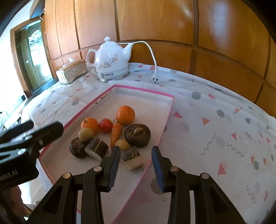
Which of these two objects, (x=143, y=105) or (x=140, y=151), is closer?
(x=140, y=151)

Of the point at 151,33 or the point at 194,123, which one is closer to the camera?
the point at 194,123

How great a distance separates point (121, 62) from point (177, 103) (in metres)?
0.274

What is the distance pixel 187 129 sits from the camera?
0.705ft

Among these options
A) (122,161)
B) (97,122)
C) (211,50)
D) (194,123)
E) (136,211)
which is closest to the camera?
(136,211)

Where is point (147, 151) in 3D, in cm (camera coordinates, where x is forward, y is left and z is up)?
(17.9, -2.0, -5.3)

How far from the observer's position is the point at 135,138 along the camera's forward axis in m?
0.173

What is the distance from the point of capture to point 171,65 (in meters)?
0.415

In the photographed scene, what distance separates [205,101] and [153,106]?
17.6cm

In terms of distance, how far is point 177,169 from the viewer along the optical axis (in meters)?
0.073

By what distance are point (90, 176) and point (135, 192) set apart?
99 mm

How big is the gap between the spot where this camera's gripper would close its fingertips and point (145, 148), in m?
0.058

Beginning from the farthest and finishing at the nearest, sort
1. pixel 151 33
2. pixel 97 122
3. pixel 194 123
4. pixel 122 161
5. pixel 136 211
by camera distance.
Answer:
pixel 151 33, pixel 194 123, pixel 97 122, pixel 122 161, pixel 136 211

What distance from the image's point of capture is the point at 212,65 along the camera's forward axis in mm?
310

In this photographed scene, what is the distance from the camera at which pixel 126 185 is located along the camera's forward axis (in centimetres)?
13.7

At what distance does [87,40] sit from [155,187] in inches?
32.13

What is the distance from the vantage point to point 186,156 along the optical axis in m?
0.170

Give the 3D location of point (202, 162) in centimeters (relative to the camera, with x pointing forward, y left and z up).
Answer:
(15.7, -12.2, -7.8)

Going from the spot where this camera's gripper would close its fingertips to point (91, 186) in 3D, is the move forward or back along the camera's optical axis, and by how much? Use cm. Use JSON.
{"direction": "back", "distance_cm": 7.4}

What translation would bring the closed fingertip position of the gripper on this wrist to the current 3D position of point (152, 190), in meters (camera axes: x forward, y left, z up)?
(0.003, -0.023, -0.067)

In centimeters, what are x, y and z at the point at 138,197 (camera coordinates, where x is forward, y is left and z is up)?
(12.5, -0.4, -11.3)

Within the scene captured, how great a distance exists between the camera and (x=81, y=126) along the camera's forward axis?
191 millimetres

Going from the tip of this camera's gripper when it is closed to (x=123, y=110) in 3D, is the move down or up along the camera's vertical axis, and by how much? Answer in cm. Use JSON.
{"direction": "up", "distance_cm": 5.6}

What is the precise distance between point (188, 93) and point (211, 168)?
9.21 inches

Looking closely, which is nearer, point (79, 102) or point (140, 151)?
point (140, 151)

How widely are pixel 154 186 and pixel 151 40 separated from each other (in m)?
0.519

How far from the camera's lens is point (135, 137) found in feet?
0.569
